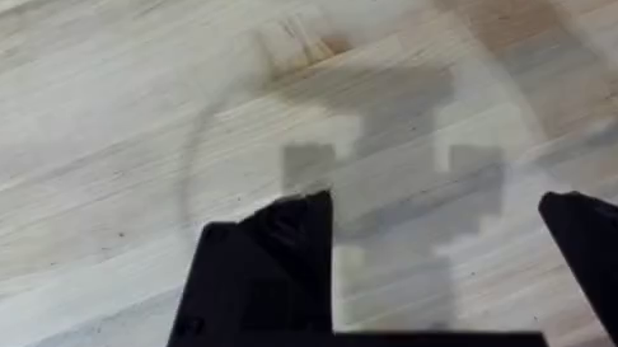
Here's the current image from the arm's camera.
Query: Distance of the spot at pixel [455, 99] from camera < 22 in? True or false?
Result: True.
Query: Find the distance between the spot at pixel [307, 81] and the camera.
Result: 39.9 cm.
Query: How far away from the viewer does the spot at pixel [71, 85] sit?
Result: 40.9 cm.
